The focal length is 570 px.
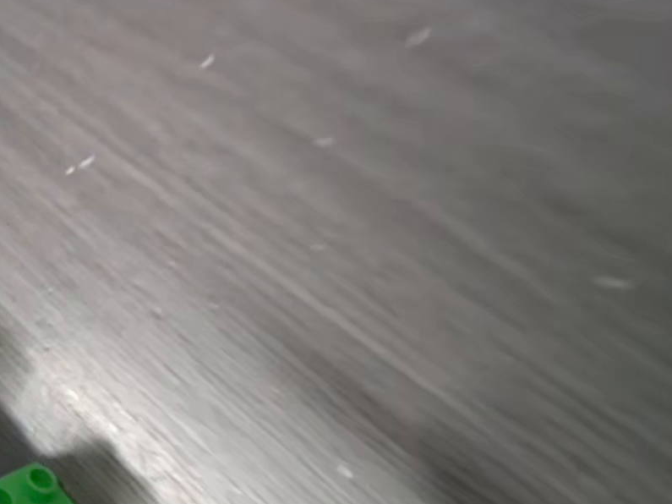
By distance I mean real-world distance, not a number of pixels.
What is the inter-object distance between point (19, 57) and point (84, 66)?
0.081ft

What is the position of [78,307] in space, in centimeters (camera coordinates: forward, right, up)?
(14.7, -7.1, -1.4)

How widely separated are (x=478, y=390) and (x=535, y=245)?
0.089 ft

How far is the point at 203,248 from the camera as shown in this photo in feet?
0.450

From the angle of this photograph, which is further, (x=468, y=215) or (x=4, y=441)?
(x=4, y=441)

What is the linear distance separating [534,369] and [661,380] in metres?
0.018

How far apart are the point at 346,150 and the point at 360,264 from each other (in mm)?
22

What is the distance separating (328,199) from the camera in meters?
0.130

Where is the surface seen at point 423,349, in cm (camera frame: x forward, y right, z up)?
(12.5, 1.6, -1.9)

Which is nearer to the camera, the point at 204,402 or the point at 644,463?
the point at 644,463

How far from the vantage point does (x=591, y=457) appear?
0.119 metres

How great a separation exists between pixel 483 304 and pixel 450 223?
1.6 cm

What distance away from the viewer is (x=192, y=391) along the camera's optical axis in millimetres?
138

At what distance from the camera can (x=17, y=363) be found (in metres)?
0.153

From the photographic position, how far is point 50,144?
148 mm

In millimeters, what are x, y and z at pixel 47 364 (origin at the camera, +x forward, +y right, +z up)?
(149, -83, -30)

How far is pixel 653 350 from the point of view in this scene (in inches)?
4.61

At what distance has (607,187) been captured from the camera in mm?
119

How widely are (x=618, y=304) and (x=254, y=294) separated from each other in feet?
0.219

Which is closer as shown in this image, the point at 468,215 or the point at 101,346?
the point at 468,215

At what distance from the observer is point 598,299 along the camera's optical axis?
0.390 feet
